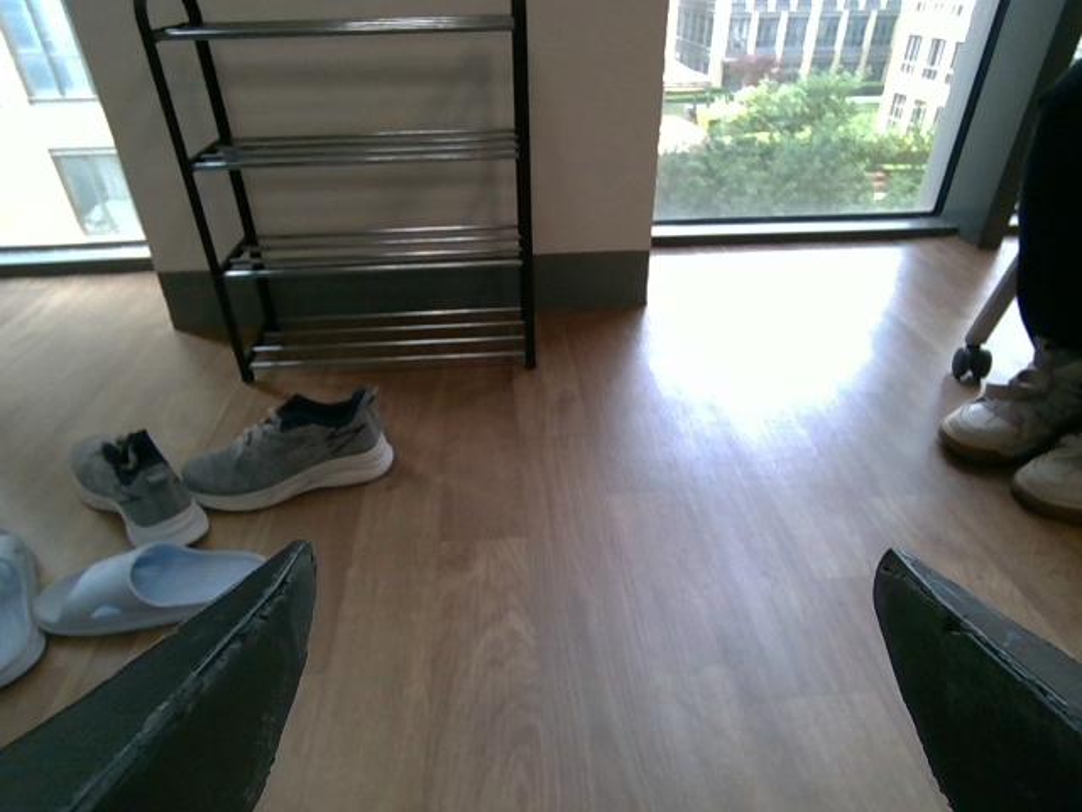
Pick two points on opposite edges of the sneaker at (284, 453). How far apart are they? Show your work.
True size: about 11.2 cm
Endpoints: (274, 410), (294, 494)
Size in the image = sqrt((294 - 274)^2 + (494 - 410)^2) = 86 px
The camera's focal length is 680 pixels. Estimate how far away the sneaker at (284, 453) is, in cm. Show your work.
Depth = focal length * true size / size in the image = 680 * 11.2 / 86 = 88.6 cm
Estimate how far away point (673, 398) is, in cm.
109.3
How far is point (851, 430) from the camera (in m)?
1.014
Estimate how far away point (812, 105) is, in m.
1.663
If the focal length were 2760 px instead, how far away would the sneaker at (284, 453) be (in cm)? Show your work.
Depth = focal length * true size / size in the image = 2760 * 11.2 / 86 = 359.4 cm
